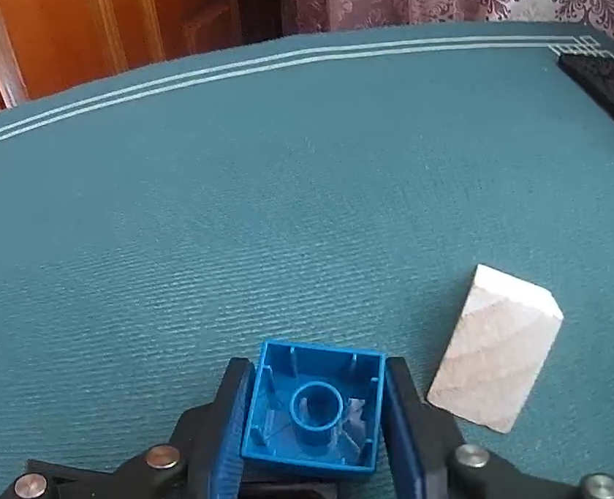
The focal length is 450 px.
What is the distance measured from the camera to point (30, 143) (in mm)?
252

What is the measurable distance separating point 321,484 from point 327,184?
0.13 metres

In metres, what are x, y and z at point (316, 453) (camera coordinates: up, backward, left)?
(-0.050, -0.103, -0.002)

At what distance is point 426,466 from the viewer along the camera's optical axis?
0.07 meters

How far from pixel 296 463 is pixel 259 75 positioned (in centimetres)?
25.2

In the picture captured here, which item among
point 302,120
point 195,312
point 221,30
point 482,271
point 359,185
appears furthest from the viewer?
point 221,30

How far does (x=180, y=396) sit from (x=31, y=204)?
0.15 meters

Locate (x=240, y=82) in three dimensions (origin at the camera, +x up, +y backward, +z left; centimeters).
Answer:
(11.0, -28.0, 4.4)

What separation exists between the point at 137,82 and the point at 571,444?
0.33 meters

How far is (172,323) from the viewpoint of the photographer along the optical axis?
15.7cm

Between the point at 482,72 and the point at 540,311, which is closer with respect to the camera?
the point at 540,311

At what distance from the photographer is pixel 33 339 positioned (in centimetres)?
15.4

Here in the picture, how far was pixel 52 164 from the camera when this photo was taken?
23.2 cm

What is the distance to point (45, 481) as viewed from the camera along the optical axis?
65 mm

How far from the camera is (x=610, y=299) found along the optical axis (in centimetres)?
15.1

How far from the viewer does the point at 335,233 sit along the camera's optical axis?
0.18 m

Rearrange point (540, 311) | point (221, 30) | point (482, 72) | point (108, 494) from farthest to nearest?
point (221, 30), point (482, 72), point (540, 311), point (108, 494)

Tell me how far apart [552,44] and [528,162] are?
0.661 feet

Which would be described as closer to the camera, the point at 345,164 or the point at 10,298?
the point at 10,298

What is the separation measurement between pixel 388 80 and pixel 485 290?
19.4cm

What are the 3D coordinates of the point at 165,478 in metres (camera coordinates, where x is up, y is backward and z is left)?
(-0.041, -0.071, 0.026)

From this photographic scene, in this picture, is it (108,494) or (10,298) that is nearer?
(108,494)

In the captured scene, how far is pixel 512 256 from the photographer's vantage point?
170 millimetres
